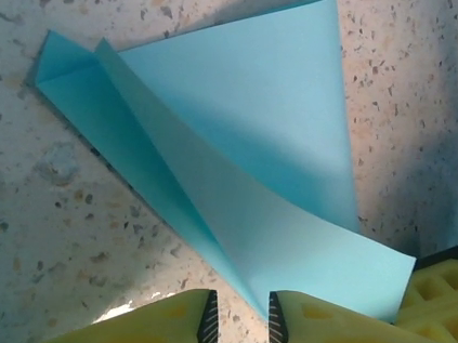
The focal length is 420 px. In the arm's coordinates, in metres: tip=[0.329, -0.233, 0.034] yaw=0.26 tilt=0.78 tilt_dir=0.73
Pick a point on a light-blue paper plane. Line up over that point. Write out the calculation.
Light-blue paper plane: at (220, 120)
Spot straight below the gripper: (189, 277)
Offset right in the image ≈ 0.008 m
Offset up in the image ≈ 0.040 m
Image right, in the arm's axes = (cos(yaw), sin(yaw)) = (cos(0.26), sin(0.26)) = (0.966, 0.257)
Image up, in the arm's axes = (-sin(yaw), cos(yaw)) = (-0.257, 0.966)
Move = offset right × image right + offset up × image up = 0.008 × (0.966, 0.257) + 0.040 × (-0.257, 0.966) = (-0.003, 0.041) m
Goal = tip + move = (0.329, -0.233) + (-0.003, 0.041) = (0.326, -0.192) m
Distance to move = √((-0.003)² + 0.041²) = 0.041 m
Lined up before the move (within 0.02 m)? 0.041 ≥ 0.02, so no
